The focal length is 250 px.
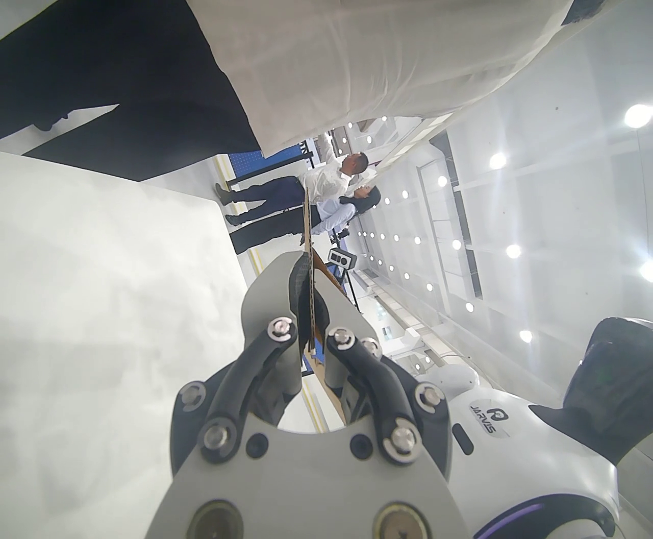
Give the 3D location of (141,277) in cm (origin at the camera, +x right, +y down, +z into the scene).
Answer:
(-26.7, 0.6, 37.3)

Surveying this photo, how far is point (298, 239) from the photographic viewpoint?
315.4cm

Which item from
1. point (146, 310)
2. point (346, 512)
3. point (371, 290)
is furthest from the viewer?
point (371, 290)

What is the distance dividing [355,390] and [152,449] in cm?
36.9

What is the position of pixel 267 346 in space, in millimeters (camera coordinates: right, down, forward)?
(-15, 25, 83)

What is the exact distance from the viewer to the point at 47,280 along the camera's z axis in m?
0.23

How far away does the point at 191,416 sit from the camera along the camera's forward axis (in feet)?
0.21

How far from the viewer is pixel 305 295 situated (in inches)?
4.69

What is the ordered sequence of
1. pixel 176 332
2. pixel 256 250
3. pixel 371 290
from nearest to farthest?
pixel 176 332
pixel 256 250
pixel 371 290

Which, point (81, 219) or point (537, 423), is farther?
point (537, 423)

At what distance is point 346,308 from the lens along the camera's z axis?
0.10 metres

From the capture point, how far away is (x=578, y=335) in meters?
3.07

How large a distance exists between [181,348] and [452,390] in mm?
627

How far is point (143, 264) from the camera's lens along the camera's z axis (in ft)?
1.27

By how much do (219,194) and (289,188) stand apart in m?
0.80

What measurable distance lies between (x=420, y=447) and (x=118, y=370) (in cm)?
36.1

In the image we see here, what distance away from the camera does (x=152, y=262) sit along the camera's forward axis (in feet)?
1.36

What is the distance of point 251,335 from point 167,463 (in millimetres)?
366

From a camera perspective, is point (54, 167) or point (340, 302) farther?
point (54, 167)

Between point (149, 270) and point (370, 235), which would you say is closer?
point (149, 270)

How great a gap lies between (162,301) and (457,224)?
522.6 cm

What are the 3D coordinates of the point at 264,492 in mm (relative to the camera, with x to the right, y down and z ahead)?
(-10, 45, 49)

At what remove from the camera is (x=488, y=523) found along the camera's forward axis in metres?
0.33
